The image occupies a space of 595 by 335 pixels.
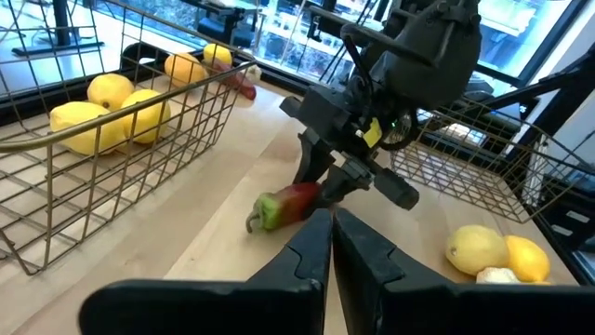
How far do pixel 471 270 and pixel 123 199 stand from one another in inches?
14.29

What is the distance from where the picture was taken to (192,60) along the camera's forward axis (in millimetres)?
498

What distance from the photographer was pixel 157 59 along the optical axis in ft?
1.762

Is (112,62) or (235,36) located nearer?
(112,62)

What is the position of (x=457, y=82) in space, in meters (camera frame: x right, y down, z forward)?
(0.119, -0.067, 0.226)

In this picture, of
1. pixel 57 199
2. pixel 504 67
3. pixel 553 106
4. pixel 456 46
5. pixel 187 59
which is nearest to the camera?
pixel 456 46

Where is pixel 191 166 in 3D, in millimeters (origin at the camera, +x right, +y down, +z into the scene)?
(-129, -6, 355)

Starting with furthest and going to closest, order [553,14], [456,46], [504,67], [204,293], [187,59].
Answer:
[504,67] > [553,14] > [187,59] > [456,46] > [204,293]

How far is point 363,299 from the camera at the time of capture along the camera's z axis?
6.6 cm

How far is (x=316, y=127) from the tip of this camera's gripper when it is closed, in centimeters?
16.7

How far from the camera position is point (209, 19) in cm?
260.3

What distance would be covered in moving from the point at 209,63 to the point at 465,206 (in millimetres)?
558

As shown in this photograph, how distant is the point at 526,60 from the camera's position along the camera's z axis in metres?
2.680

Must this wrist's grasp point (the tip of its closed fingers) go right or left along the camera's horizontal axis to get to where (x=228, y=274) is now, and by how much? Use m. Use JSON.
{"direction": "left", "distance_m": 0.070}

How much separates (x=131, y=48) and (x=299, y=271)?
1.968 feet

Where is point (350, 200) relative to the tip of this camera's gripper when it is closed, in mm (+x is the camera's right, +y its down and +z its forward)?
(57, 20, 289)

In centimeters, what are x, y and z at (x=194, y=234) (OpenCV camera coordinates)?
(-9.7, 5.8, 27.5)

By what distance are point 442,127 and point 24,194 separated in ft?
2.215

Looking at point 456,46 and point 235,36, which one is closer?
point 456,46

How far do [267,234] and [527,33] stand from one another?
333.7cm

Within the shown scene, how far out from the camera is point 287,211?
0.298m

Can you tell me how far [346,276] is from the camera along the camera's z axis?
0.080 metres

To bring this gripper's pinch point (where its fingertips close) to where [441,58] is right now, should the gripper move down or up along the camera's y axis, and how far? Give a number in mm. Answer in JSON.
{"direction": "up", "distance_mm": 101}

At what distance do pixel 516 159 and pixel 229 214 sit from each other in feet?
1.978

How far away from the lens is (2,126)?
0.308m

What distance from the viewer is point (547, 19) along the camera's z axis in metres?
2.519

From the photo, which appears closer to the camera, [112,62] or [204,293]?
[204,293]
